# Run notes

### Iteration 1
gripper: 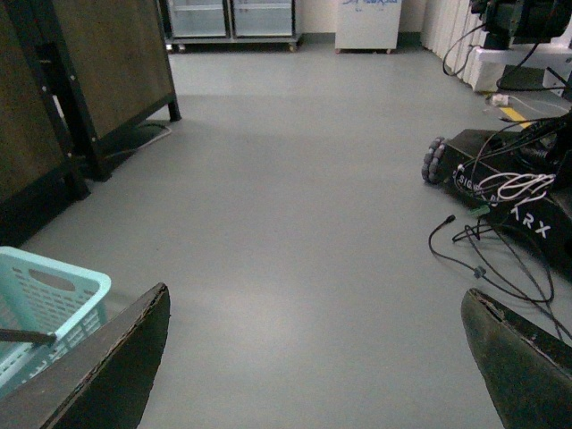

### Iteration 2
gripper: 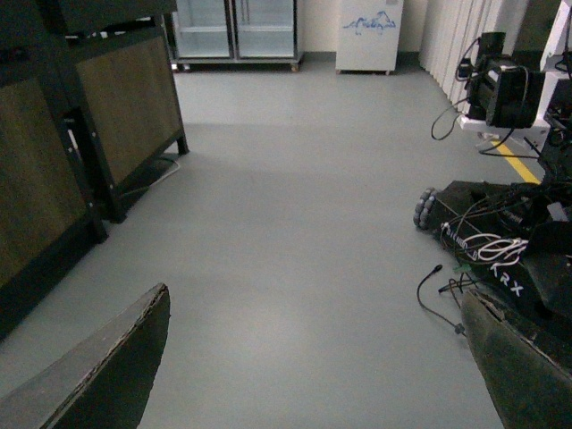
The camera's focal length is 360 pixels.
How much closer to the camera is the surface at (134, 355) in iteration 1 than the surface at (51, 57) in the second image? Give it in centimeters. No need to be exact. 93

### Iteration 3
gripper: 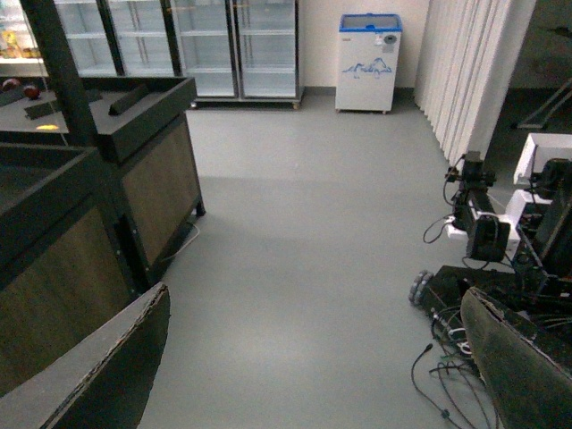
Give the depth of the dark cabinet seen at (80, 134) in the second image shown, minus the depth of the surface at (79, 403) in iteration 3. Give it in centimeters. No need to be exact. 107
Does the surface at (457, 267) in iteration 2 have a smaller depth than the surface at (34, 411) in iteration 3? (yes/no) No
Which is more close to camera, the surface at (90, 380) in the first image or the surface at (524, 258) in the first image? surface at (90, 380) in the first image
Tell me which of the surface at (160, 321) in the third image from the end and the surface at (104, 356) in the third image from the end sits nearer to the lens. surface at (104, 356) in the third image from the end
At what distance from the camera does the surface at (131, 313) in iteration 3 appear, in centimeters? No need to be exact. 8
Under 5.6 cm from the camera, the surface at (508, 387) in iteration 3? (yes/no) No
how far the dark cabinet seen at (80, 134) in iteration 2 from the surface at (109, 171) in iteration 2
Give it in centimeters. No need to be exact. 15
